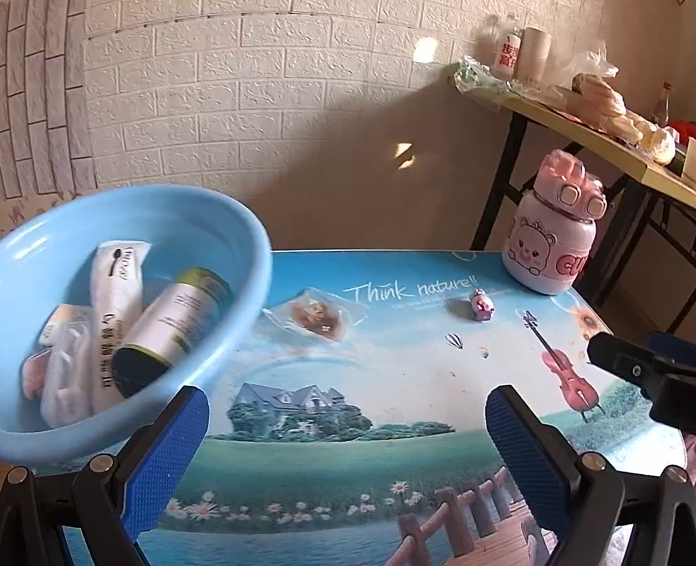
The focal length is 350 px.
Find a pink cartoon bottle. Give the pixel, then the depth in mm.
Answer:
(553, 240), 327 mm

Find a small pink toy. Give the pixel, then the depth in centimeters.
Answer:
(483, 303), 31.4 centimeters

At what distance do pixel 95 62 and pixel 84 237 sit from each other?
2.130 ft

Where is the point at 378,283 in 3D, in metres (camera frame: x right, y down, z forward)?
(0.031, 0.001, 0.350)

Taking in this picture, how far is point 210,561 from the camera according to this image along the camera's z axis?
0.428 feet

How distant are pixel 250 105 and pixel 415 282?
1.992 feet

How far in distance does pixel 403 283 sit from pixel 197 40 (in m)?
0.692

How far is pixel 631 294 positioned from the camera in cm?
124.7

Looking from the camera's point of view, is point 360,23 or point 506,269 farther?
point 360,23

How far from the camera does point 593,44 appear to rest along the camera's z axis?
0.659 meters

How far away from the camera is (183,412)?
90 mm

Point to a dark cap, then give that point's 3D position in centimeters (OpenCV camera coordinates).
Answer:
(142, 369), at (-10.3, 4.3, 14.8)

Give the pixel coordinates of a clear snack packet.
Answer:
[316, 317]

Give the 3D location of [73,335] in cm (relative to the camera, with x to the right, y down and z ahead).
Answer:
(-18.4, 3.4, 17.6)

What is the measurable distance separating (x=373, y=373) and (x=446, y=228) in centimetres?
85.3

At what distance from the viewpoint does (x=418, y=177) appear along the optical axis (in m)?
0.900

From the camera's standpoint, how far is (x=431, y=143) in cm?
84.1

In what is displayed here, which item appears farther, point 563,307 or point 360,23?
point 360,23

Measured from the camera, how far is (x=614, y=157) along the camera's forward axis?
0.332 metres

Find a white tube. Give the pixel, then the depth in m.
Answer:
(117,295), 0.206 m

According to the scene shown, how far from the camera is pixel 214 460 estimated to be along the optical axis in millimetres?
182

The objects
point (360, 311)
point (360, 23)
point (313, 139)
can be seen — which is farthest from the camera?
point (313, 139)

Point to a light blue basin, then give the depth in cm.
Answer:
(246, 268), 19.3 cm
